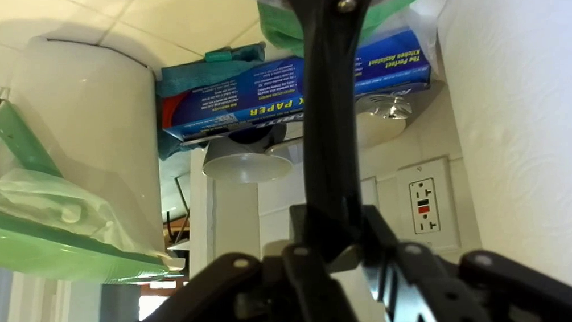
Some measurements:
Estimate the distance between the camera and the spot at <44, 140>. Measure in inches. Roughly is fine. Say it as you would aloud.
fourteen inches

Estimate the distance between the camera and the spot at <152, 47>. Measure in inches. Roughly is fine. Say it as you would aloud.
eighteen inches

Estimate the distance between the camera and the spot at <538, 36>. Measure in inches. Roughly is fine. Say it as you would aloud.
fourteen inches

Estimate the distance between the camera and the spot at <458, 176>. Measure in inches. Roughly is fine. Say it as you would aloud.
twenty inches

Estimate the distance between the camera and the spot at <503, 38>. Measure in inches. Roughly is fine. Say it as you would aloud.
fourteen inches

Estimate the distance between the camera and the spot at <225, 196>. Measure in inches. Roughly is fine. Say it as you would aloud.
thirty-five inches

So how far away from us is the spot at <423, 154> in this picture? Measure in inches. Roughly is fine. Say it as you would aloud.
twenty-two inches

